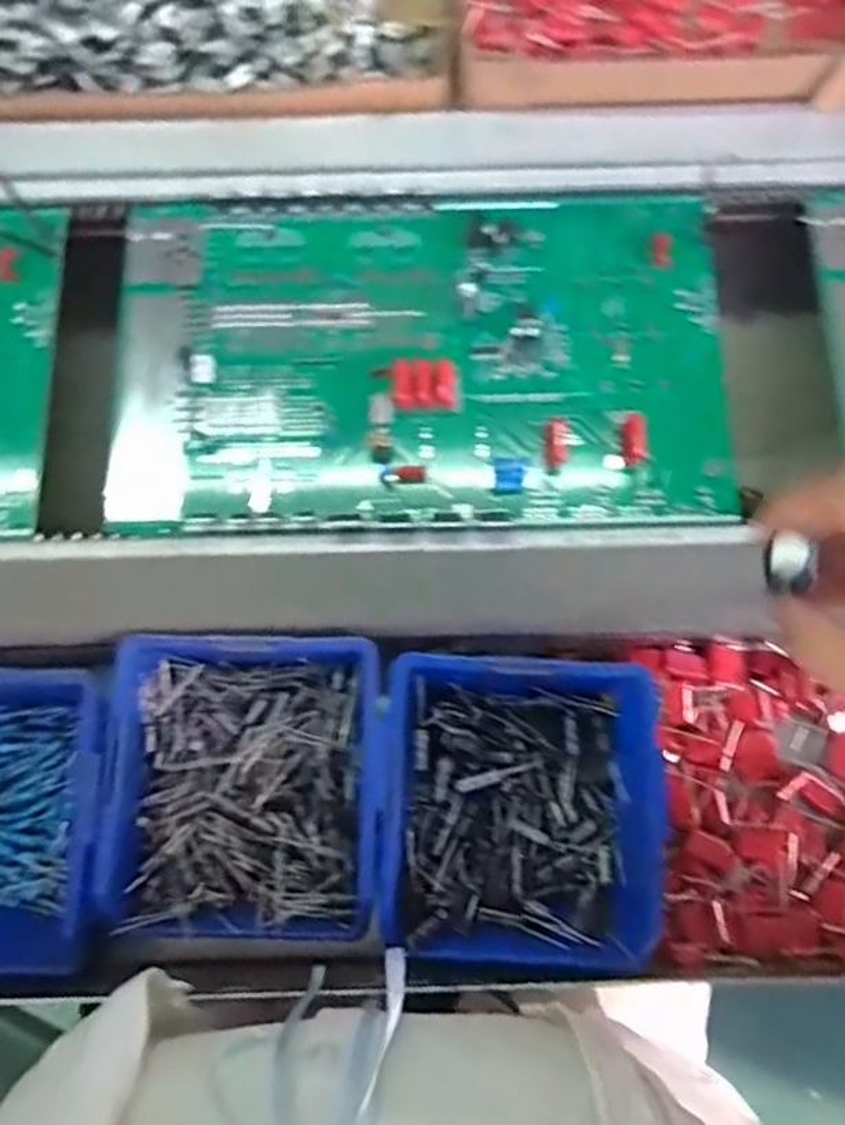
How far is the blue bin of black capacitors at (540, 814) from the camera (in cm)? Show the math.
Edges: (522, 658), (524, 971)
Physical size ≈ 14.4 cm
Size in the image = √((524 - 522)² + (971 - 658)²) = 313 px
Focal length ≈ 800 px
Depth = focal length · physical size / size in the image = 800 · 14.4 / 313 = 36.8 cm
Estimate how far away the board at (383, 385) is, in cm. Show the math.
Edges: (120, 369), (720, 357)
Physical size ≈ 30.5 cm
Size in the image = √((720 - 120)² + (369 - 357)²) = 600 px
Depth = focal length · physical size / size in the image = 800 · 30.5 / 600 = 40.7 cm
